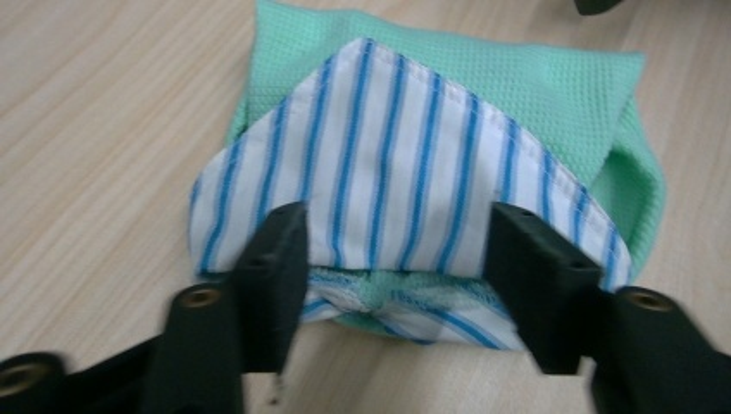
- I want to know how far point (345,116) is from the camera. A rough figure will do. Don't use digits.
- Eleven centimetres
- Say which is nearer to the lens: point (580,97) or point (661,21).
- Point (580,97)
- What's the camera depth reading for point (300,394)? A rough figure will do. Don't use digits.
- Thirteen centimetres
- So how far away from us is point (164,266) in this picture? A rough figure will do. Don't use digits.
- Fourteen centimetres
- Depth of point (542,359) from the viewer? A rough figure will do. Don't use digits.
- Seven centimetres
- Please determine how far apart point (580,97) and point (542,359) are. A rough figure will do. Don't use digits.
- Eleven centimetres
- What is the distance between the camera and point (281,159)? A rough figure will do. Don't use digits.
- Eleven centimetres
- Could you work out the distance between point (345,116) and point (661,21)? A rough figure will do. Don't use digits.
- Twenty centimetres
